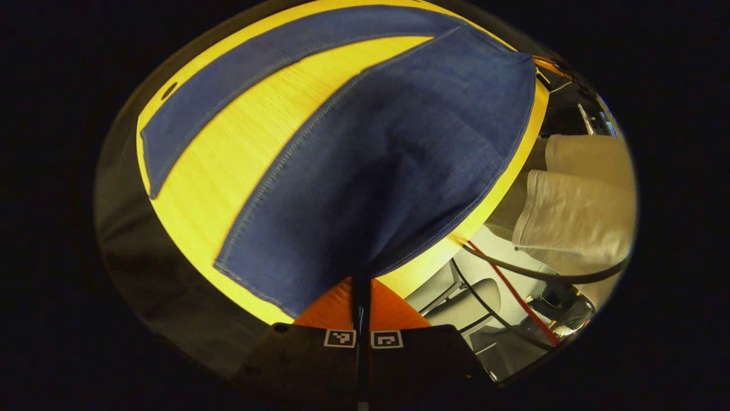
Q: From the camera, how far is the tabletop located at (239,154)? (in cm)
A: approx. 15.8 cm
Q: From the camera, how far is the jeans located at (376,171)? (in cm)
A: approx. 17.5 cm
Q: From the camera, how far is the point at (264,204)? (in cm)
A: approx. 17.2 cm
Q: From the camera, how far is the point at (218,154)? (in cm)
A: approx. 15.2 cm
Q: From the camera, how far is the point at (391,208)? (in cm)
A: approx. 17.4 cm
